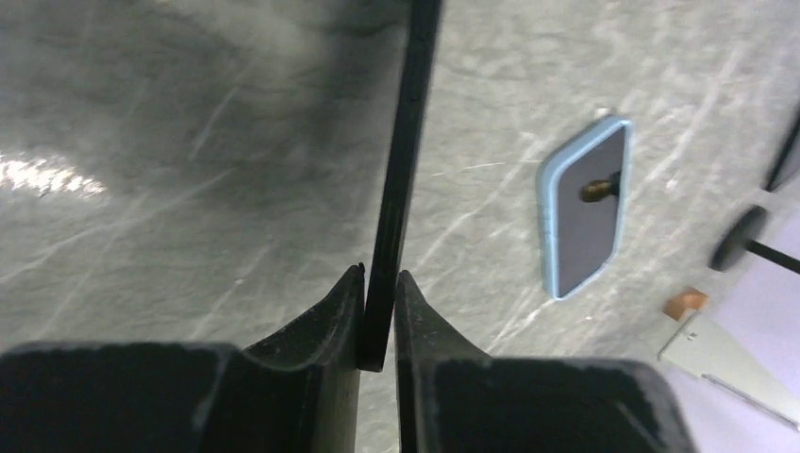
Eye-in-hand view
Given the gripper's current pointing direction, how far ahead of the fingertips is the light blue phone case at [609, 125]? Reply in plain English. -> Close to 13.9 cm.
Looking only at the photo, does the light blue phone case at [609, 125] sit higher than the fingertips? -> Yes.
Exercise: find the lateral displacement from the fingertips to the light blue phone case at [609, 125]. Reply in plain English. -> Close to 14.2 cm to the right.
